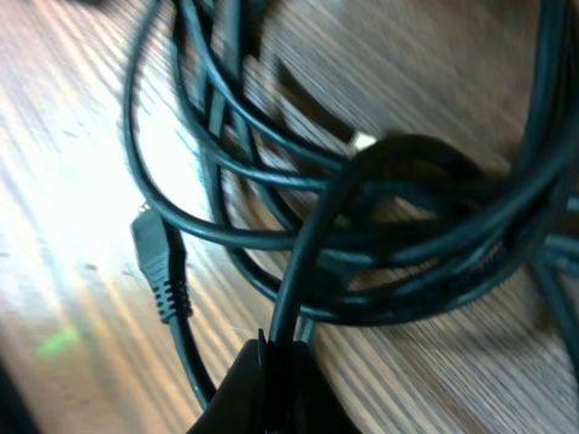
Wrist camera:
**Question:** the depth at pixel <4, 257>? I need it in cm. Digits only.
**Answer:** 24.0

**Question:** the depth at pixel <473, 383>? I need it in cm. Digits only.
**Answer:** 11.5

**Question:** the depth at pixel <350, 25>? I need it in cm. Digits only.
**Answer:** 11.8

